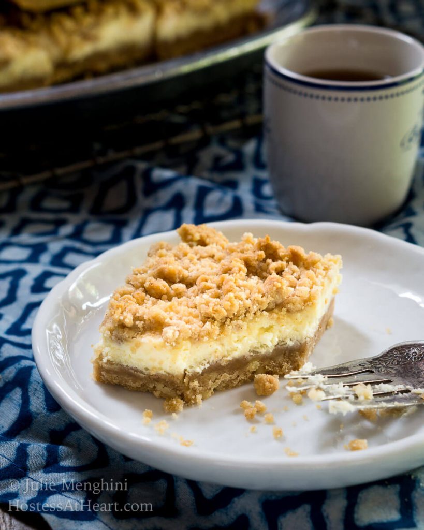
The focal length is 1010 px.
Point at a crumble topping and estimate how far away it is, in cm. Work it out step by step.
Location: (213, 285)
Edge pixels: (109, 307), (340, 260)
Size in pixels = sqrt((340 - 109)^2 + (307 - 260)^2) = 236 px
Real size ≈ 7.9 cm
Distance from the camera = focal length * real size / size in pixels = 1010 * 7.9 / 236 = 33.8 cm
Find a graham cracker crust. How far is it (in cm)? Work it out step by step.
Location: (214, 372)
Edge pixels: (94, 379), (311, 351)
Size in pixels = sqrt((311 - 94)^2 + (379 - 351)^2) = 219 px
Real size ≈ 7.1 cm
Distance from the camera = focal length * real size / size in pixels = 1010 * 7.1 / 219 = 32.7 cm
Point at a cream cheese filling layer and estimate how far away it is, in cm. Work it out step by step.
Location: (220, 347)
Edge pixels: (104, 361), (324, 312)
Size in pixels = sqrt((324 - 104)^2 + (361 - 312)^2) = 225 px
Real size ≈ 7.4 cm
Distance from the camera = focal length * real size / size in pixels = 1010 * 7.4 / 225 = 33.2 cm
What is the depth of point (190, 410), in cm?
32.3
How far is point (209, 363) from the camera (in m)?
0.330
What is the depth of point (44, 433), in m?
0.333
